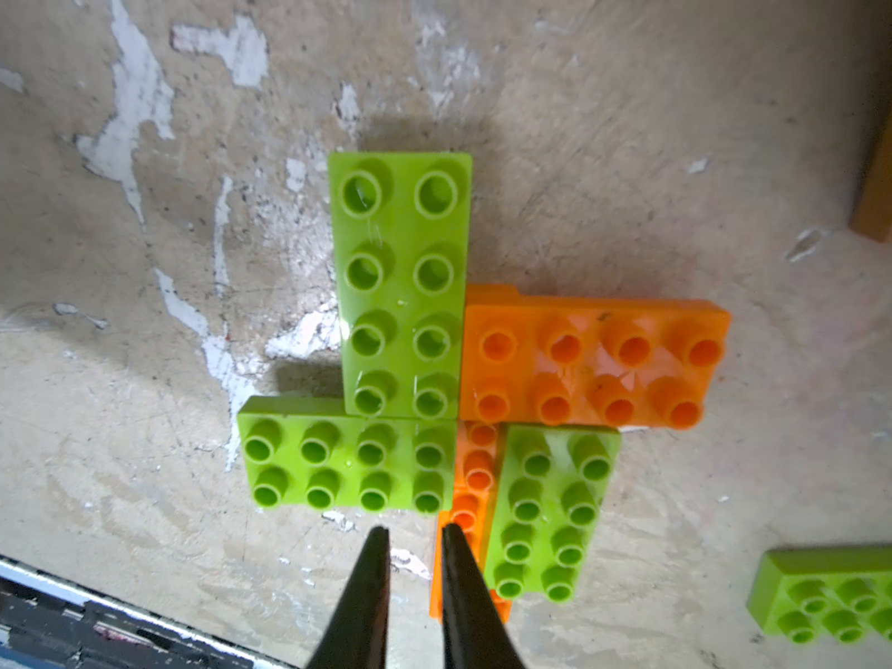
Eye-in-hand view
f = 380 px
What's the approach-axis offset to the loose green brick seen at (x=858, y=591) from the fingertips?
20mm.

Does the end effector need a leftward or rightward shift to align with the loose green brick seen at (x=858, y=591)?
Right.

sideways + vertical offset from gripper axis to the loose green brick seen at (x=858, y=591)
Right: 158mm, down: 48mm.

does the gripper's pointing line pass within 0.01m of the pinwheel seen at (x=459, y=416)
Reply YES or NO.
NO.

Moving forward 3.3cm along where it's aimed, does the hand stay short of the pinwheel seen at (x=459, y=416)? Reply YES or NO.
NO.

